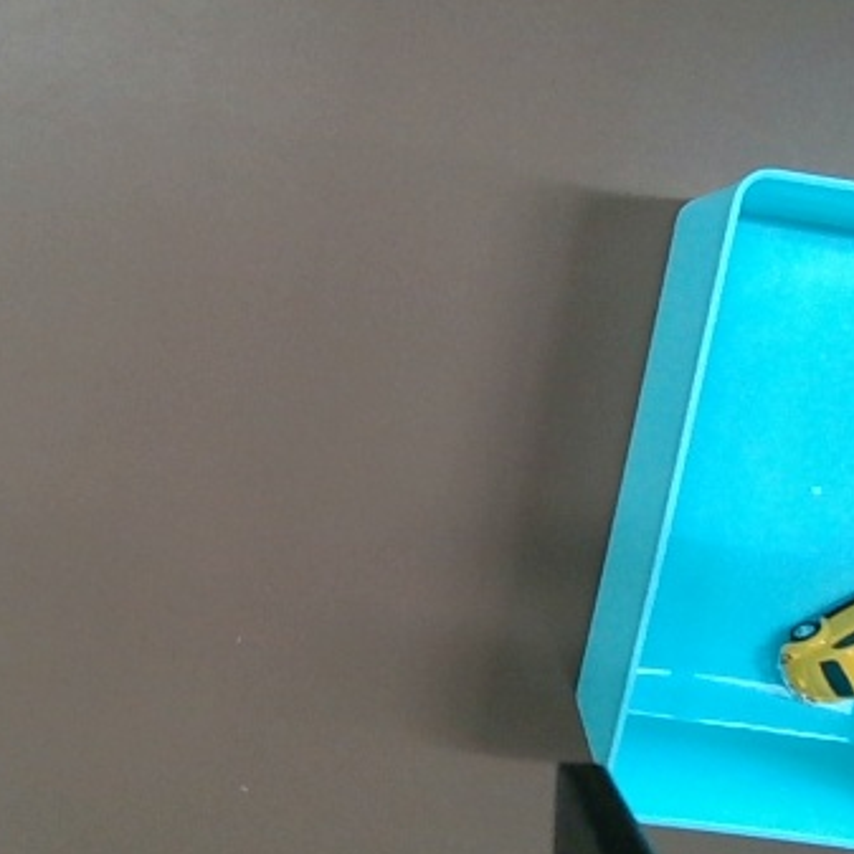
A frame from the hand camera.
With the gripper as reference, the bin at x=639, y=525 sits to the right.
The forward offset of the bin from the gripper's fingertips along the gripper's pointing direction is 13.0 inches.
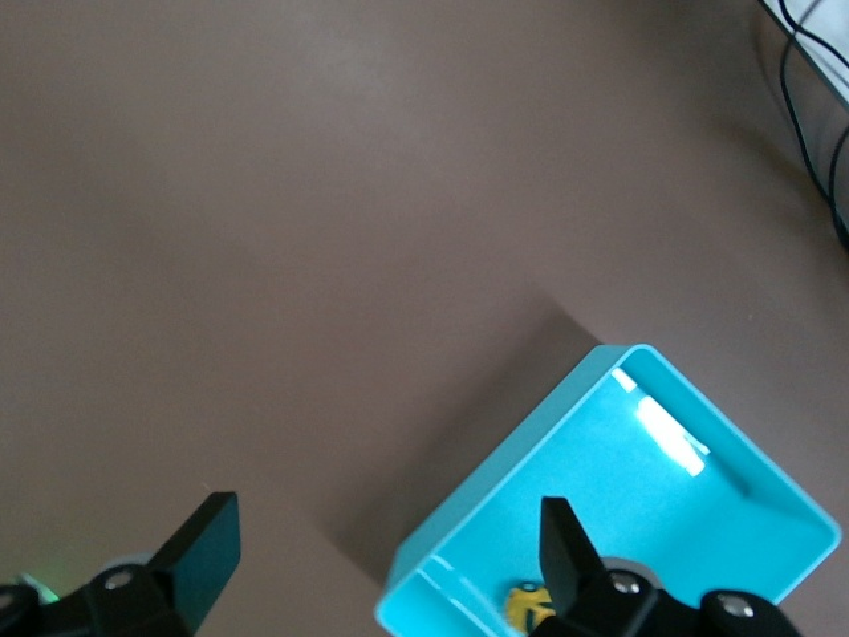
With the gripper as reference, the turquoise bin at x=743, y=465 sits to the right.
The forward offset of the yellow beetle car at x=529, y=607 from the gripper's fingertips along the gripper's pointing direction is 12.0 inches.
